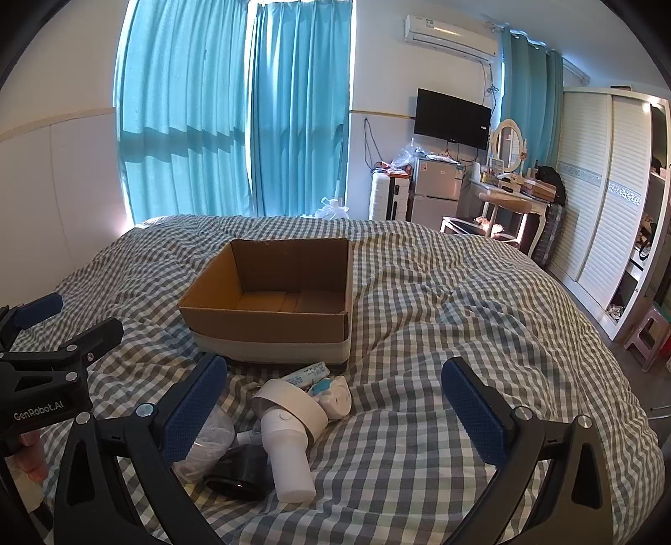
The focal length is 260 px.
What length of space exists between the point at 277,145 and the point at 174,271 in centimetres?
209.8

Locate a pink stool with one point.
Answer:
(650, 336)

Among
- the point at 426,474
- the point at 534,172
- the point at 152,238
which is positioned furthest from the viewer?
the point at 534,172

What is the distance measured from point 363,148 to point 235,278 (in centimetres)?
205.2

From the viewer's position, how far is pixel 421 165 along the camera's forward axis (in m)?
1.781

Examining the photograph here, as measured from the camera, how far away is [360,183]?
2.251m

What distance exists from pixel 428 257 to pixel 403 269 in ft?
0.388

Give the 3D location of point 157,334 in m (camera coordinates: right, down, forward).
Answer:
(-0.267, 0.079, 0.315)

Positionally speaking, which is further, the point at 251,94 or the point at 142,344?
the point at 251,94

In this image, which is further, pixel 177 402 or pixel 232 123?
pixel 232 123

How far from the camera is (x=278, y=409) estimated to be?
0.740ft

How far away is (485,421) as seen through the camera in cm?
6.4

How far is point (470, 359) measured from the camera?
28.0 cm

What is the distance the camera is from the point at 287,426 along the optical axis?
0.207 metres

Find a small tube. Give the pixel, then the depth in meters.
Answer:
(306, 373), 0.289 meters

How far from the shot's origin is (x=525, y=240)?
6.511ft

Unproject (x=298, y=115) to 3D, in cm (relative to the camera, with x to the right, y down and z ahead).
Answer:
(-33.8, -152.1, 199.4)

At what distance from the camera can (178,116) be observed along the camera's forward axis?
1.023 meters

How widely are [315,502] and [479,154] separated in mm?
2648
